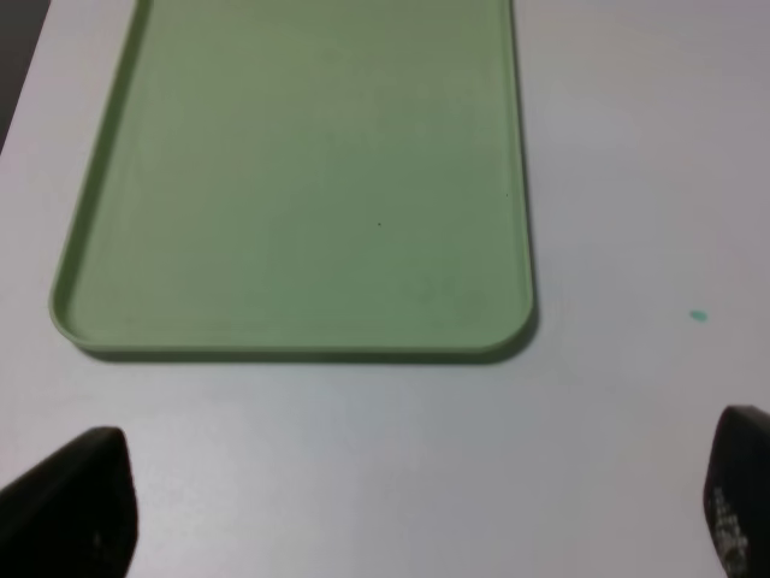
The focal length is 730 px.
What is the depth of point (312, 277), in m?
0.41
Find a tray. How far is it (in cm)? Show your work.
Position in the image: (303, 189)
Edge pixels: (86, 180), (523, 180)
Span in pixels = 523 − 86 = 437 px
True span ≈ 26.5 cm
Distance from the camera = focal length × true span / span in pixels = 730 × 26.5 / 437 = 44.3 cm
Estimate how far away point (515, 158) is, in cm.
44.9
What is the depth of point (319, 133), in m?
0.47
